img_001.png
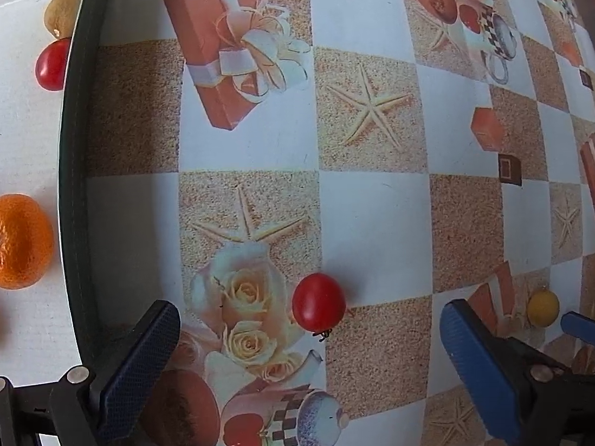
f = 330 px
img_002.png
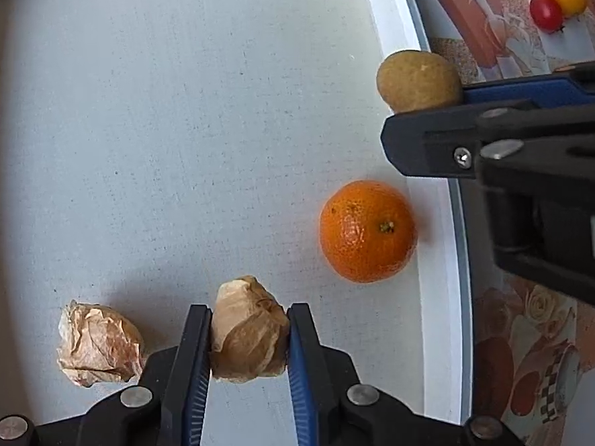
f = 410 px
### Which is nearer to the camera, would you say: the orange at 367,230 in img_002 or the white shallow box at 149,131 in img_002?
Between the orange at 367,230 in img_002 and the white shallow box at 149,131 in img_002, the lens is nearest to the orange.

